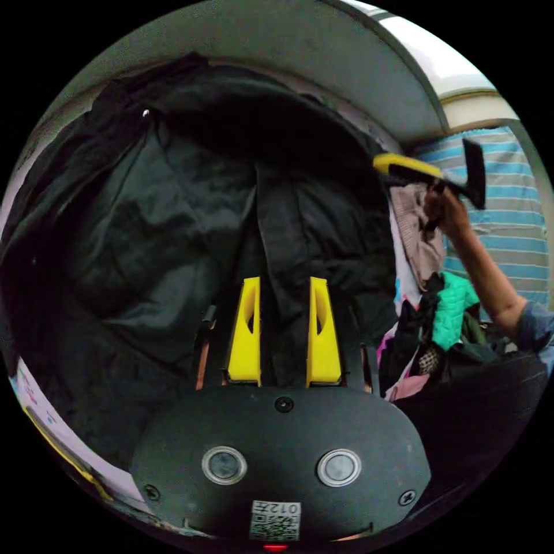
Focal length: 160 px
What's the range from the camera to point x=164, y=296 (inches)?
4.7 in
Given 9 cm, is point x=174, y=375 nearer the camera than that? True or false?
false
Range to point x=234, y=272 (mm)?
153 mm
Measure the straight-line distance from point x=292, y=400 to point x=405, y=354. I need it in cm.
41.2 cm
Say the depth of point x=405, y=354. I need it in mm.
297 mm
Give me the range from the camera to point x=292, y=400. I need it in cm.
4.8 cm
